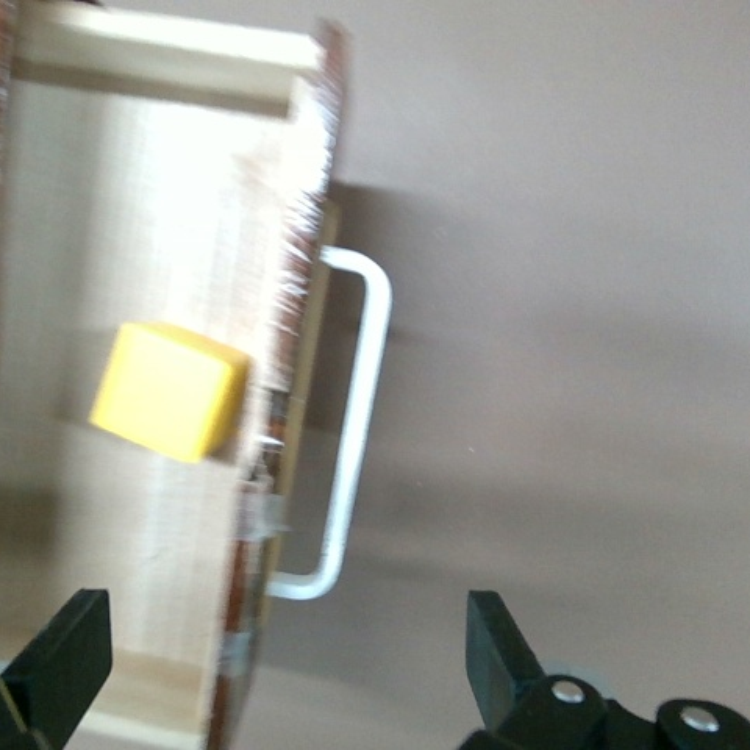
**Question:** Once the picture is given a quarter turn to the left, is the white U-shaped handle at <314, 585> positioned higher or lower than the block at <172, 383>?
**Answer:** Higher

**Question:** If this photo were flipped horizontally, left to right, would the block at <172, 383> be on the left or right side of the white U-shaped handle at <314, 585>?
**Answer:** Right

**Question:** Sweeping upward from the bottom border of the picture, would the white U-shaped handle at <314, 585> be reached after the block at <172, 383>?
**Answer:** No

